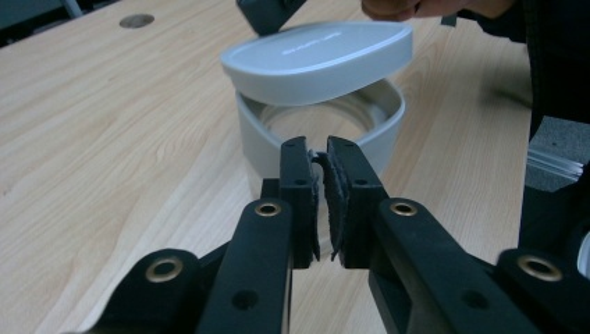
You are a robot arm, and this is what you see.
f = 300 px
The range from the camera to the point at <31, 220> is 0.222 meters.
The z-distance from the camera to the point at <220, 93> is 0.325 meters.
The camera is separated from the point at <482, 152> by 0.268 meters.
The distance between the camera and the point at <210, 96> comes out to 0.321 meters.
